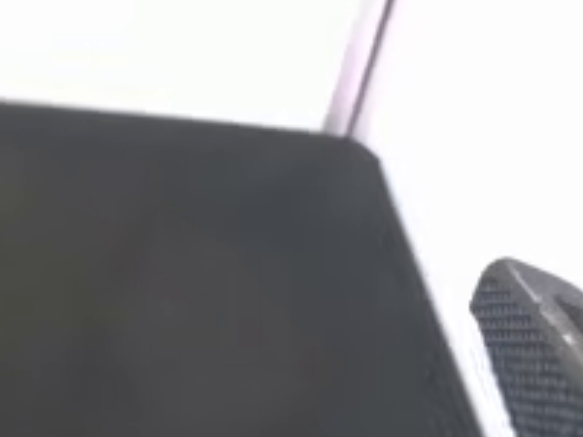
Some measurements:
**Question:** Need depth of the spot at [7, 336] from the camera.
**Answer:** 0.506 m

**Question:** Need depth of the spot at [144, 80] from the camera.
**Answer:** 0.756 m

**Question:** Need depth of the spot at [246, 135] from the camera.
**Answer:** 0.783 m

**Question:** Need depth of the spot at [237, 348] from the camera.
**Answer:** 0.547 m

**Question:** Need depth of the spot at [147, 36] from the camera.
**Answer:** 0.739 m

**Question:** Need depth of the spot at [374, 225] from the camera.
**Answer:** 0.701 m

